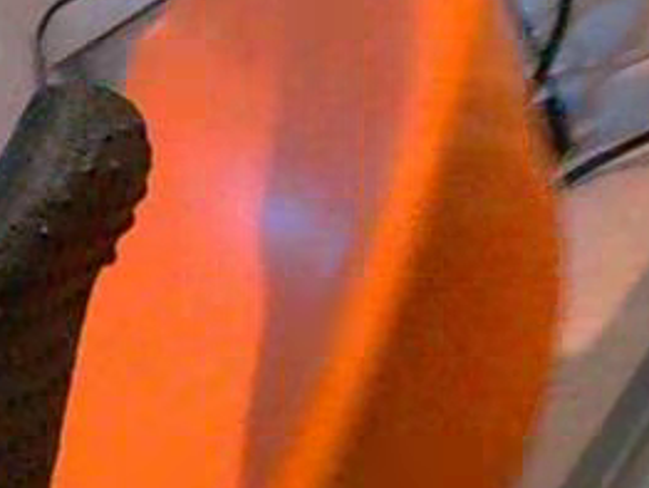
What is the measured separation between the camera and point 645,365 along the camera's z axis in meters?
0.357

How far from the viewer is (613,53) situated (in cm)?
52.4

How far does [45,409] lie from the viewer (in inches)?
3.08

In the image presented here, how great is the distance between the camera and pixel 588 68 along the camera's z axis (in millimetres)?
536

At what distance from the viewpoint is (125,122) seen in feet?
0.318

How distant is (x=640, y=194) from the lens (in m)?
0.470

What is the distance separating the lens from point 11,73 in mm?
897

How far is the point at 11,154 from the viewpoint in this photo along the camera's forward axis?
0.090 meters
